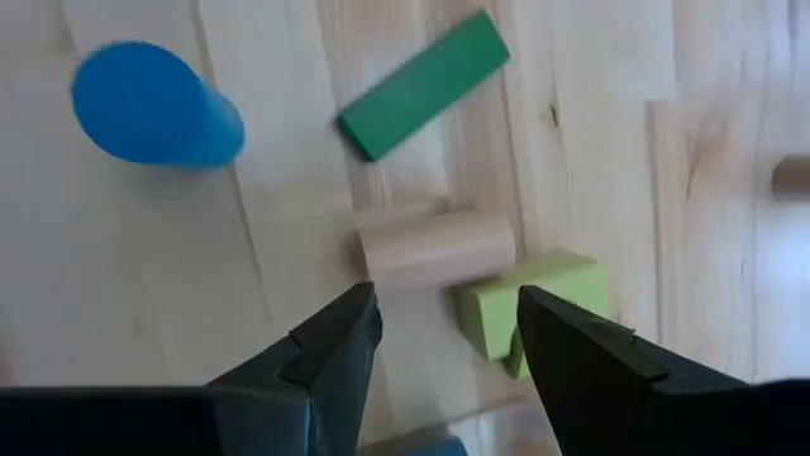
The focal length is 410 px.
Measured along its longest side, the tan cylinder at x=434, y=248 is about 0.060m.
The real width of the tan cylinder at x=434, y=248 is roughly 0.028m.
